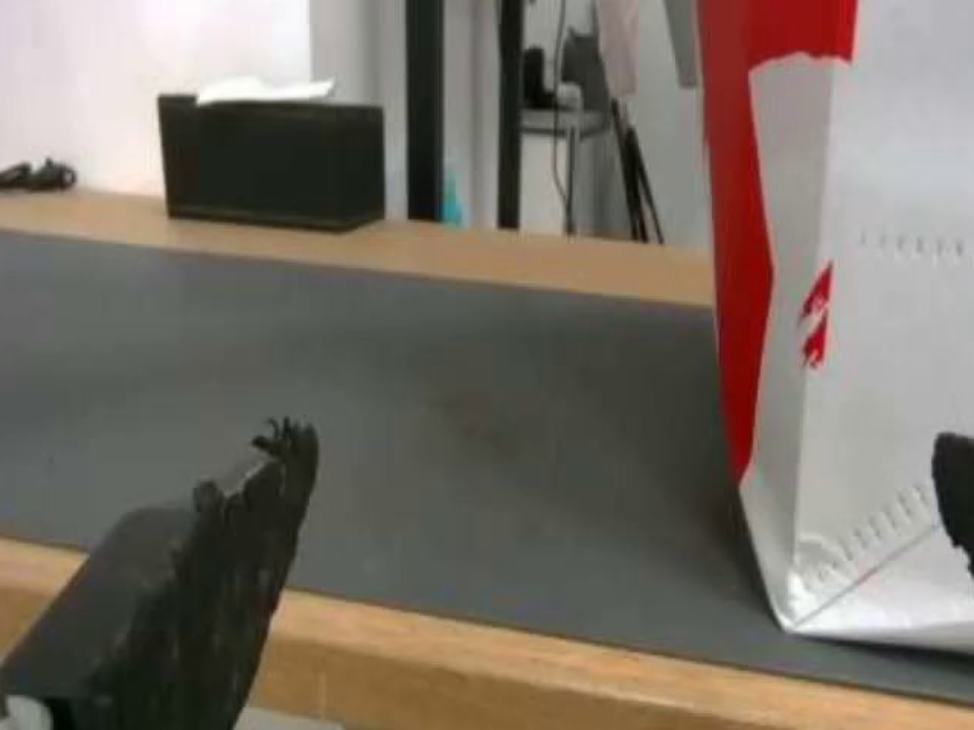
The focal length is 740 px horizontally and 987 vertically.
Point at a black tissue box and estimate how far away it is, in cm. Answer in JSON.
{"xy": [278, 163], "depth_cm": 75.2}
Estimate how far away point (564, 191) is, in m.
1.948
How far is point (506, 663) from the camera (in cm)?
24.8
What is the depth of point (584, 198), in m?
2.213
